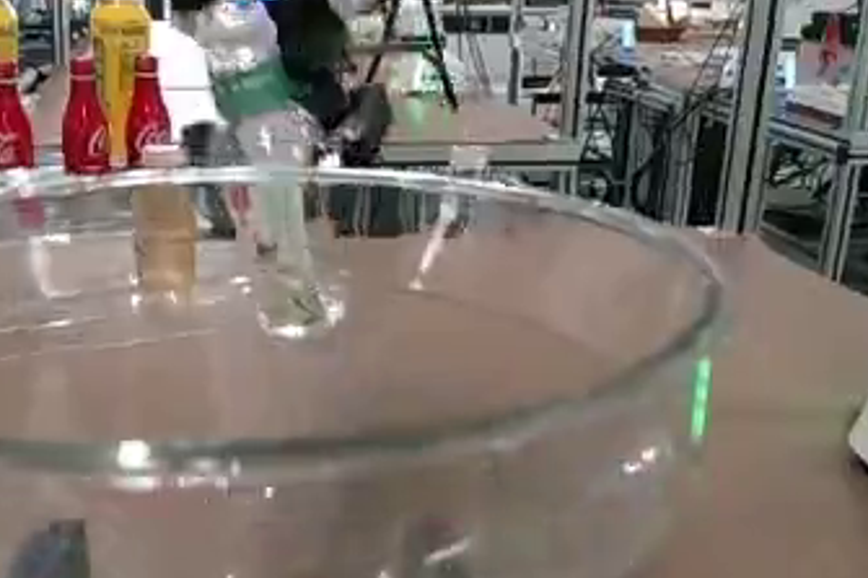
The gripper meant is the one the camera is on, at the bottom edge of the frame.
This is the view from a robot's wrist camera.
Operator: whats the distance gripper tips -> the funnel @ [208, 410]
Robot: approx. 3.3 centimeters
